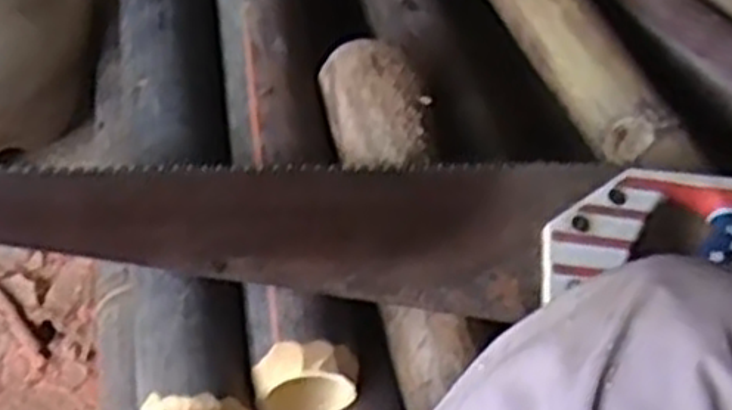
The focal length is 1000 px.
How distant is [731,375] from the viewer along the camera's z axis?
350 millimetres

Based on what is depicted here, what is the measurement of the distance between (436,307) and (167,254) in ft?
0.481

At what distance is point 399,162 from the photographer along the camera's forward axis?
58.8 centimetres

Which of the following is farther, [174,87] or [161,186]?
[174,87]

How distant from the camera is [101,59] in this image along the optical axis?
721mm

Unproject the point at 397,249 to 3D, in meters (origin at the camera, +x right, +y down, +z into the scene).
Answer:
(0.018, 0.025, 0.556)

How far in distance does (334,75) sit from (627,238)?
0.204m

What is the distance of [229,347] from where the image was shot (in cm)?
52.7

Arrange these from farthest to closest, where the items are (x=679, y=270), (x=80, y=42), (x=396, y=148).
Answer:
(x=80, y=42)
(x=396, y=148)
(x=679, y=270)

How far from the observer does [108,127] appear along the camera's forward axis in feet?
2.237

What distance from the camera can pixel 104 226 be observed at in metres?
0.523

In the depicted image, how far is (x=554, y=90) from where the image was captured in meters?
0.696

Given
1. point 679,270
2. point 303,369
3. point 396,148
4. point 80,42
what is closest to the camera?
point 679,270

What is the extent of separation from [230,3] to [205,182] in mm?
179

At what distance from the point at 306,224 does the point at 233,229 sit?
0.131 feet

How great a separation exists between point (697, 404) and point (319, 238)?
248 mm

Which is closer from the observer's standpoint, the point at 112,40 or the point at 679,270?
the point at 679,270

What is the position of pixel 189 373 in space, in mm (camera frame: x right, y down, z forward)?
(-90, 86, 504)

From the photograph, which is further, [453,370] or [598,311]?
[453,370]

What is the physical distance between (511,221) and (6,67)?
34.0cm

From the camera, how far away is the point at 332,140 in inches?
24.50

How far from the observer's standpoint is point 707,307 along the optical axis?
36.4 centimetres

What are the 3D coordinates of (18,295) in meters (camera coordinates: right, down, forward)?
(-0.232, 0.061, 0.664)
